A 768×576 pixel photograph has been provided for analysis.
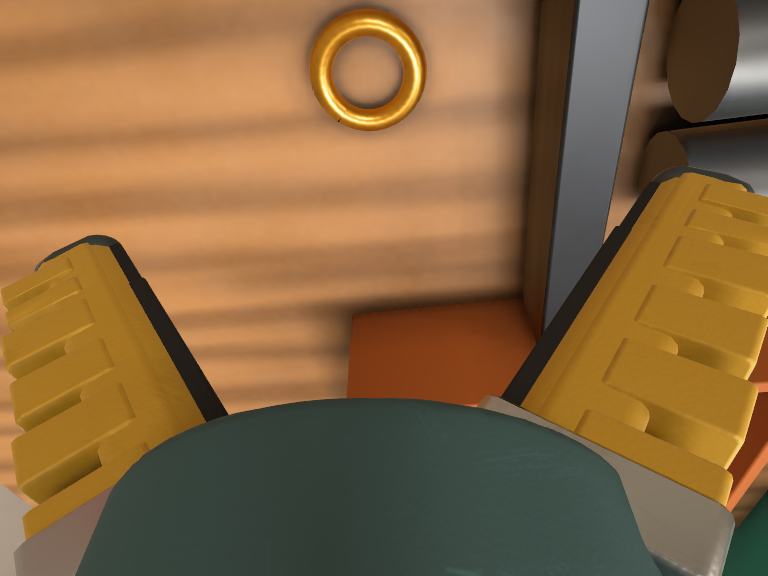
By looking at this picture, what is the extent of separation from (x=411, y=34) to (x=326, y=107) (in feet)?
0.18

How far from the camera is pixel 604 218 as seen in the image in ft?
0.83

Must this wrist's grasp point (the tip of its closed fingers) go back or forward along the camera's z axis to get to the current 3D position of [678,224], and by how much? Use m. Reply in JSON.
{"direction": "back", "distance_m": 0.032}

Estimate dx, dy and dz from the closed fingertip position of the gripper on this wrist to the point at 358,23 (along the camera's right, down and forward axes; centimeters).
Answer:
(-1.1, -11.6, 11.6)

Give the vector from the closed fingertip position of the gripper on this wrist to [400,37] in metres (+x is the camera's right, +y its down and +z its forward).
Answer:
(0.009, -0.111, 0.120)

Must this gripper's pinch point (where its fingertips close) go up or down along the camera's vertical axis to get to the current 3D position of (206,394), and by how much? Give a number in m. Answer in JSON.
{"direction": "down", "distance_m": 0.023}

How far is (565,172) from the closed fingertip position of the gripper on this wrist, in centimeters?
15.4

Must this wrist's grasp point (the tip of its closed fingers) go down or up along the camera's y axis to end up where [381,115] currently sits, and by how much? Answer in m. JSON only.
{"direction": "up", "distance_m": 0.083}

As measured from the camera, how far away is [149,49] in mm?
253

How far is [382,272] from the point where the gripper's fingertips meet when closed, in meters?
0.23

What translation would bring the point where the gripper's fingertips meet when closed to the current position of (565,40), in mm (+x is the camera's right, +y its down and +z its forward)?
(75, -94, 88)

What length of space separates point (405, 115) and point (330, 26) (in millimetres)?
56

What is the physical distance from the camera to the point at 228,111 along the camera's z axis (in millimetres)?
274

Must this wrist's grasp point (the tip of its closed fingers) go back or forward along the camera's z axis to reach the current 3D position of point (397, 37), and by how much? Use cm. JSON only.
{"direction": "forward", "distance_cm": 11.9}

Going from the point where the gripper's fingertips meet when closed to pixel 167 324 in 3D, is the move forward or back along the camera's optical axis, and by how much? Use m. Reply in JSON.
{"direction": "back", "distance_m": 0.029}

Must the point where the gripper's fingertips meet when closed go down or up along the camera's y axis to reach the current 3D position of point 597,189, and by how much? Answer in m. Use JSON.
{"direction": "up", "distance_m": 0.040}

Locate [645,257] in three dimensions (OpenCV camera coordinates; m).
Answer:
(0.042, -0.005, 0.081)

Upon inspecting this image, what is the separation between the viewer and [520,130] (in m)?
0.28

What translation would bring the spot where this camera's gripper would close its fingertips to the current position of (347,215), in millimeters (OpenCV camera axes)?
(-22, -39, 201)
